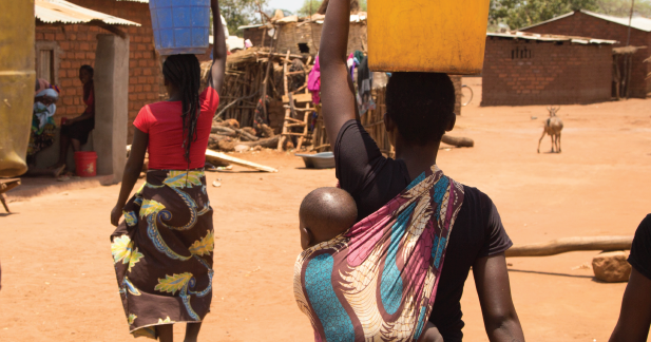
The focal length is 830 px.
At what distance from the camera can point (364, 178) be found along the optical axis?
203 centimetres

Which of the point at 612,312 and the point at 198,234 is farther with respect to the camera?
the point at 612,312

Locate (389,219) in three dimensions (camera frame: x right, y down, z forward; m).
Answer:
(0.15, 0.11, 1.97)

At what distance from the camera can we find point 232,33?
118 feet

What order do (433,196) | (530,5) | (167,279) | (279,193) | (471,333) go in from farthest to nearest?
(530,5)
(279,193)
(471,333)
(167,279)
(433,196)

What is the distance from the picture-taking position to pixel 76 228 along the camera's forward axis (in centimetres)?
898

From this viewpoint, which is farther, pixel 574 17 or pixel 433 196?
pixel 574 17

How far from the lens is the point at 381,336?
1888 millimetres

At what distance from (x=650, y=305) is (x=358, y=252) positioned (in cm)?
80

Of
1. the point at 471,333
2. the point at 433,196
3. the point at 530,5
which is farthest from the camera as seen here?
the point at 530,5

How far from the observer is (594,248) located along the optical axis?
24.0 ft

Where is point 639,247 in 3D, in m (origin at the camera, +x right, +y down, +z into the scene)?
(0.79, 0.19, 2.16)

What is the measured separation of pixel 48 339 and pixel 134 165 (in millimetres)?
1696

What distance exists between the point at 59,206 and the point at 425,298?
355 inches

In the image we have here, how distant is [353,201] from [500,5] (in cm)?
4149

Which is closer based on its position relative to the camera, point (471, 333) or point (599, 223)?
point (471, 333)

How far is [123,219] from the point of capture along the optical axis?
4.75 meters

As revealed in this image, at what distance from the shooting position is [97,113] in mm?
11953

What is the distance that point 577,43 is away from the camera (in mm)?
28528

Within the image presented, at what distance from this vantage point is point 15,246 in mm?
8028

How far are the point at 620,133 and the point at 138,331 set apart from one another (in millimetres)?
17315

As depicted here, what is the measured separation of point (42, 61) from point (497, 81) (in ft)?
59.5

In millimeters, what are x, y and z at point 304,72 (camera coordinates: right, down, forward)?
(-453, -2086, 17401)
